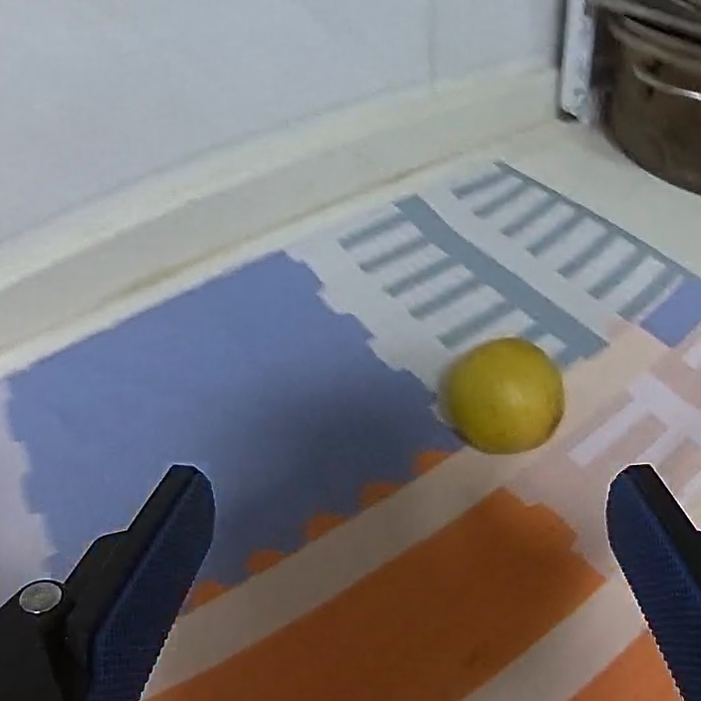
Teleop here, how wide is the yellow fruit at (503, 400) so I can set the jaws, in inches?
1.9 in.
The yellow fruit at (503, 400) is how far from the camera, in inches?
9.3 in.
